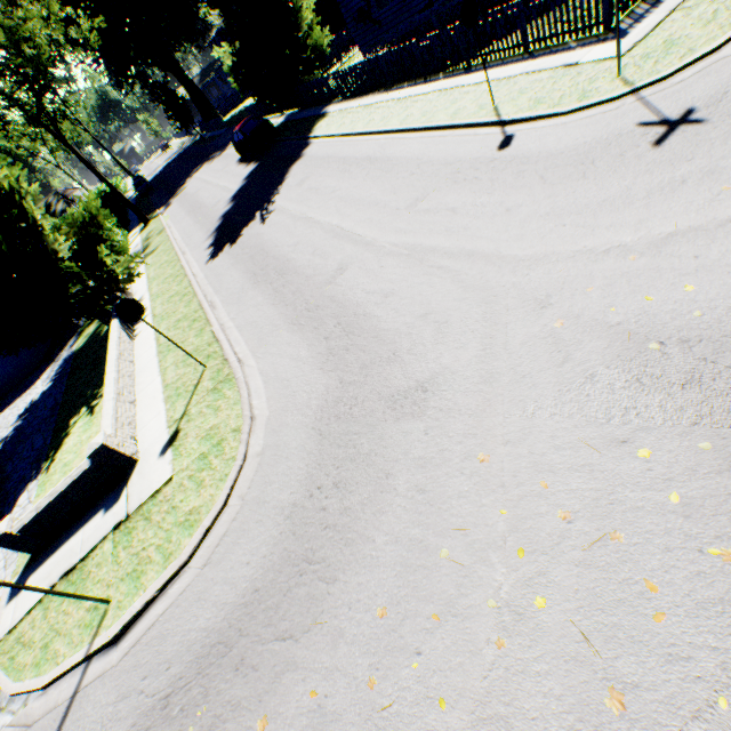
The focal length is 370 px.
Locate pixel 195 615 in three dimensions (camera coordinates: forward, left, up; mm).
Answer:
(5004, 2322, -3417)

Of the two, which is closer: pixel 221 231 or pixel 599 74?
pixel 599 74

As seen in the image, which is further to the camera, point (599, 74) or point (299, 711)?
point (599, 74)

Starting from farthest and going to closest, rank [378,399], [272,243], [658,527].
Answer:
1. [272,243]
2. [378,399]
3. [658,527]

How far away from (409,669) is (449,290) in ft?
17.1

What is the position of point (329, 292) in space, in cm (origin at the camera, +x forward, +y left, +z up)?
(845, 83, 168)

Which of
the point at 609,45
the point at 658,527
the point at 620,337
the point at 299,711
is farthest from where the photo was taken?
the point at 609,45

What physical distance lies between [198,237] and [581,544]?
19893 mm

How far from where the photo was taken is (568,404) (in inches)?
165

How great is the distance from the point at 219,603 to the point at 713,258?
759cm

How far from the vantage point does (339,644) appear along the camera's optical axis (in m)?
3.88

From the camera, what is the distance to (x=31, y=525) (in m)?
7.54

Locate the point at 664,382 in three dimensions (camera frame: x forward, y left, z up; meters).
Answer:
(3.84, -3.13, -0.17)

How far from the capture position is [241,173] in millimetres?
22609

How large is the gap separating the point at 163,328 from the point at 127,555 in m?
8.03

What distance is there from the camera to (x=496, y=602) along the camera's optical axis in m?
3.42

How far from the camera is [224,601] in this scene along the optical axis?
4902mm

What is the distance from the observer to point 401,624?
146 inches

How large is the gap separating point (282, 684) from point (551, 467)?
3.70 meters

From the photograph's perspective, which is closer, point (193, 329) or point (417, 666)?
point (417, 666)

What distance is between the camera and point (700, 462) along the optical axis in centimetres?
330

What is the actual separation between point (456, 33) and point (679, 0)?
6546mm

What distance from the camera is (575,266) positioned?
532cm
